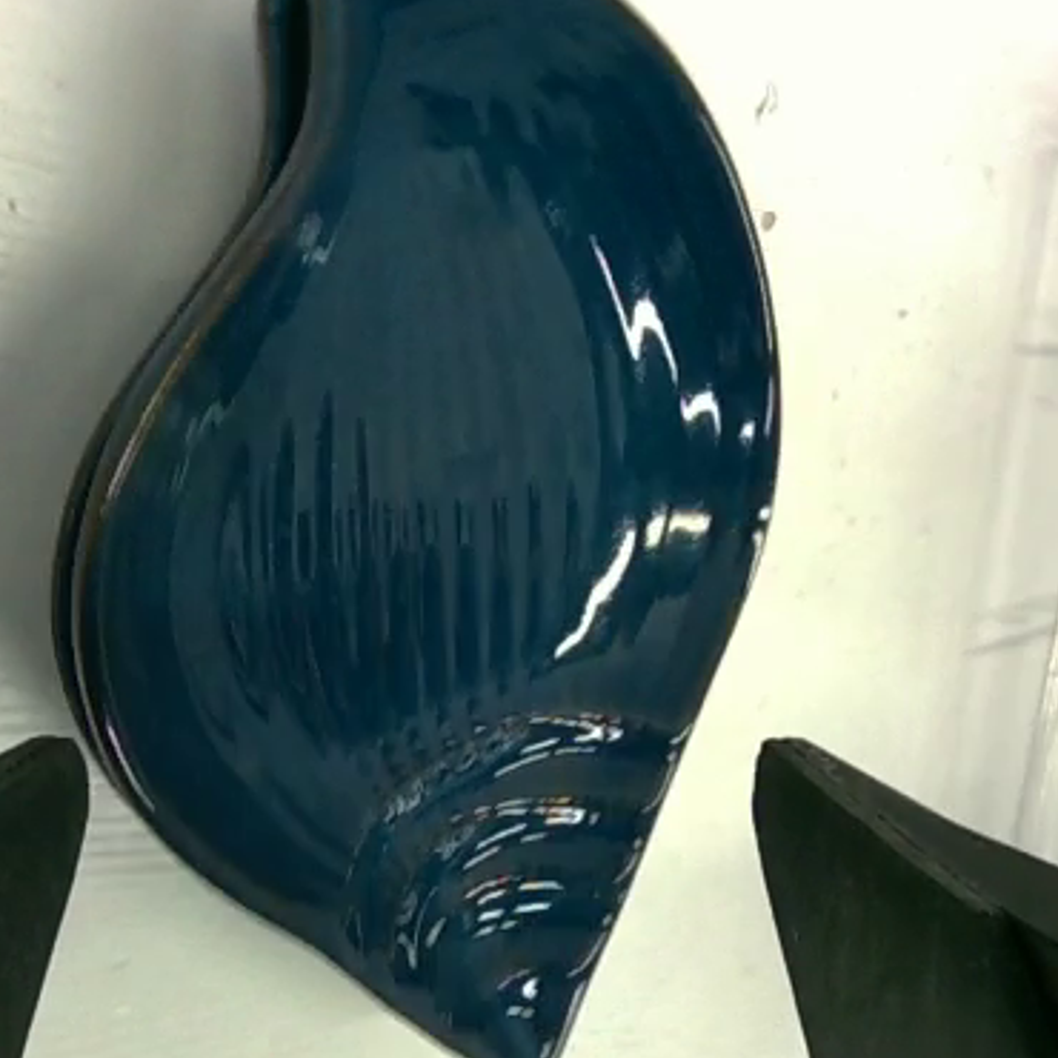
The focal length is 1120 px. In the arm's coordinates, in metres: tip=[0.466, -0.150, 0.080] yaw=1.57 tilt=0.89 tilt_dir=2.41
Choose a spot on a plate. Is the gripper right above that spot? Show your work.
Plate: pixel (453, 453)
Spot straight below the gripper: (262, 688)
Gap right in the image ≈ 0.037 m
Gap up in the image ≈ 0.035 m
Image right, in the arm's axes = (cos(yaw), sin(yaw)) = (cos(1.57), sin(1.57)) = (0.001, 1.000)
Image up, in the arm's axes = (-sin(yaw), cos(yaw)) = (-1.000, 0.001)
Move = gap right × image right + gap up × image up = 0.037 × (0.001, 1.000) + 0.035 × (-1.000, 0.001) = (-0.035, 0.037) m
New position = tip + move = (0.466, -0.150) + (-0.035, 0.037) = (0.431, -0.113) m
Length of the move = √((-0.035)² + 0.037²) = 0.051 m
Lined up (within 0.02 m)? 0.051 ≥ 0.02, so no
